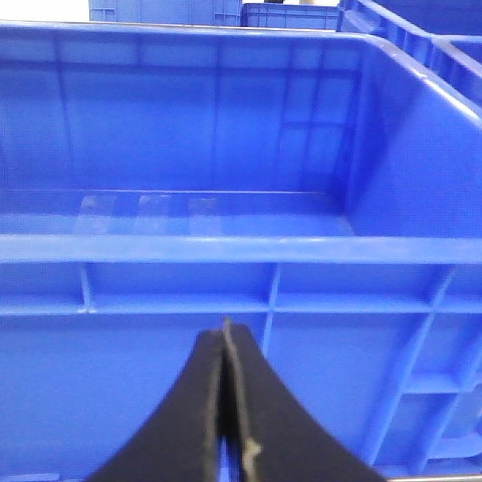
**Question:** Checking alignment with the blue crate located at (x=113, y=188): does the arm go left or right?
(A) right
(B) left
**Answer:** B

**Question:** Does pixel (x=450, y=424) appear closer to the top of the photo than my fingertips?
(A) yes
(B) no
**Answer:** B

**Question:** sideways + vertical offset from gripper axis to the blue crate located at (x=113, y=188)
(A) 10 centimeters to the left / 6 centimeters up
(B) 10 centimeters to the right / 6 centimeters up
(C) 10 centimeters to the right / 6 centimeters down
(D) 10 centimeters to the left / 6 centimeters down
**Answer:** D

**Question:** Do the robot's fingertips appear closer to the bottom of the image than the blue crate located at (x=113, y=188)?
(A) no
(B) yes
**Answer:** B

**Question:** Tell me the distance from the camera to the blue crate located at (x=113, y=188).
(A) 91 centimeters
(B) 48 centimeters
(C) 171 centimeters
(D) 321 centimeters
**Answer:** B

